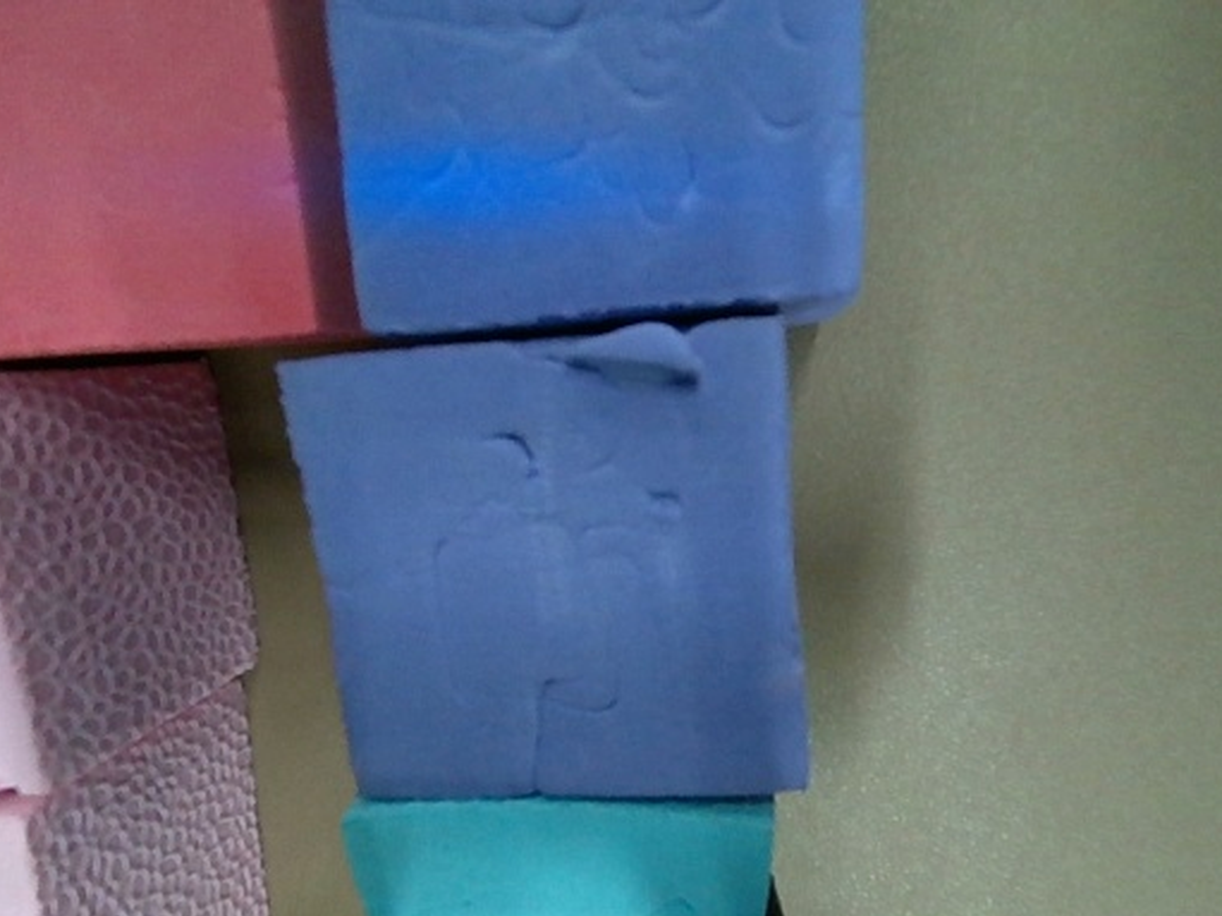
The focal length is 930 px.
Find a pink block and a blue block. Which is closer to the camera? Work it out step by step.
Pink block: at (63, 599), depth ≈ 13.5 cm
Blue block: at (558, 161), depth ≈ 10.2 cm
Comparison: 10.2 < 13.5
Closer to the camera: blue block
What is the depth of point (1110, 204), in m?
0.153
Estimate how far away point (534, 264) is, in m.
0.105
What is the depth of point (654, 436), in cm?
10.8
